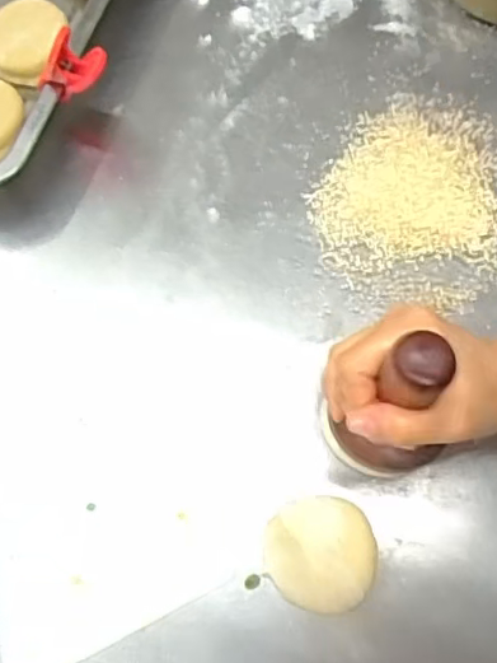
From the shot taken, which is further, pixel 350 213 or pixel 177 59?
pixel 177 59

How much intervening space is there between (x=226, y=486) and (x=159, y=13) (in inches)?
14.29

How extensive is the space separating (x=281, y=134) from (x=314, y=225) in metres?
0.078

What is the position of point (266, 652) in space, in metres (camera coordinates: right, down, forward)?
(0.009, 0.170, 0.387)

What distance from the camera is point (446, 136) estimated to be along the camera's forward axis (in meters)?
0.487

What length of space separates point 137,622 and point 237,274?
0.213m

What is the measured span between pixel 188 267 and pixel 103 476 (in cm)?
14.2

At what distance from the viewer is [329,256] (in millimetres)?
464

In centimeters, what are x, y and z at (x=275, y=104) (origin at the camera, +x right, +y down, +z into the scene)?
(2.0, -16.6, 51.0)

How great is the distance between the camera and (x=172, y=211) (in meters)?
0.478

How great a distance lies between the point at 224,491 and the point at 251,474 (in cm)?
1.8

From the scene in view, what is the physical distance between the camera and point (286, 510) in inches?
15.66

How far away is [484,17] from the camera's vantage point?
0.540 metres

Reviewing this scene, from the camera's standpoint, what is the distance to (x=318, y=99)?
50.8 cm

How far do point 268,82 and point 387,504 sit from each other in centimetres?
30.9

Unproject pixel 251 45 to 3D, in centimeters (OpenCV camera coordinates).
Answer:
(0.2, -21.9, 53.0)

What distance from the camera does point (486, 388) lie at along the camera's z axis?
0.346m

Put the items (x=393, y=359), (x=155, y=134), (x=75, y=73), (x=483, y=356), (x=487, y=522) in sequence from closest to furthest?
(x=393, y=359)
(x=483, y=356)
(x=487, y=522)
(x=75, y=73)
(x=155, y=134)

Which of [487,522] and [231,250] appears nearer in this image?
[487,522]

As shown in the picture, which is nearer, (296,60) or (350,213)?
(350,213)

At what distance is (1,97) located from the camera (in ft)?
1.570

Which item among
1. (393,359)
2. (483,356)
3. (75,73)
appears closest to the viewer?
(393,359)

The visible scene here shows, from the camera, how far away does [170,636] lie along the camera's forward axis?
38.4cm
